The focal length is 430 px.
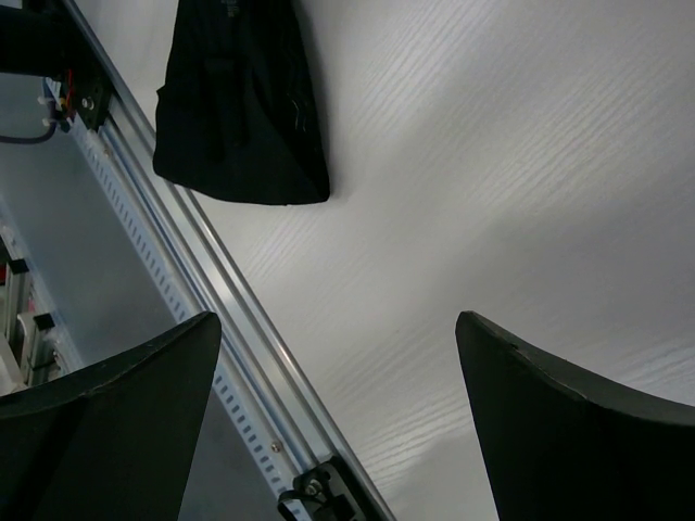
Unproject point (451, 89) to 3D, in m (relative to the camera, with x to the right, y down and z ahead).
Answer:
(0.051, -0.086, 0.210)

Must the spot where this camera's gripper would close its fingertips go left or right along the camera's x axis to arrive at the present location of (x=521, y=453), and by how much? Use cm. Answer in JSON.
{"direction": "right", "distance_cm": 4.4}

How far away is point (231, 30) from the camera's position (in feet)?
0.86

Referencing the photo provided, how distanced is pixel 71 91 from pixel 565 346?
0.54 m

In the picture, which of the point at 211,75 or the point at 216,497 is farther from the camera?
the point at 216,497

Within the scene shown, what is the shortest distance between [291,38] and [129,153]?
26.9cm

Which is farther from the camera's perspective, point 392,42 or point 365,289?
point 365,289

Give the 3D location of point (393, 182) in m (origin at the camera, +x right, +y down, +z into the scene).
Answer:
(0.026, -0.046, 0.244)

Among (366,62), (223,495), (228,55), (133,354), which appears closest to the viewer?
(133,354)

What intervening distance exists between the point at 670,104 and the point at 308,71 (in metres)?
0.19

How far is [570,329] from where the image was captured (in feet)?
0.66

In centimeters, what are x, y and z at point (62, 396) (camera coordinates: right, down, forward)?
(-5.2, 2.4, 7.6)

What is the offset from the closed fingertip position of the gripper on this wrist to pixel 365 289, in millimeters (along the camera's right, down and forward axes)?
(15, -4, 126)

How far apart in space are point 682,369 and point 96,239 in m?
0.59

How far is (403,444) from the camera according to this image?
286 mm

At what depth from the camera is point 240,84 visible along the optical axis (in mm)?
265

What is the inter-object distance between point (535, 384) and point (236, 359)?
33.5cm

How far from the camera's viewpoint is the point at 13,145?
672mm

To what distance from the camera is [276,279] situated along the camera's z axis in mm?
331

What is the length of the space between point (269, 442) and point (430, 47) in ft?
1.11

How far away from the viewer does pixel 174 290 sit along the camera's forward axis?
428mm

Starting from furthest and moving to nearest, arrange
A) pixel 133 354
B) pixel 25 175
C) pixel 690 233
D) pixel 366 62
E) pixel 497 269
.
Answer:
pixel 25 175 → pixel 366 62 → pixel 497 269 → pixel 690 233 → pixel 133 354

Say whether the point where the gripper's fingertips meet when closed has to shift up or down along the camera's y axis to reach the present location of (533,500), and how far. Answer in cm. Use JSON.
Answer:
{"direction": "down", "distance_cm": 3.1}

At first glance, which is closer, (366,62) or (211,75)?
(366,62)

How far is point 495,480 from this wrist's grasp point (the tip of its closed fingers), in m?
0.07

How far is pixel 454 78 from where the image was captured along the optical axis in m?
0.21

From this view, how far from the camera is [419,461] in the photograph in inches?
11.00
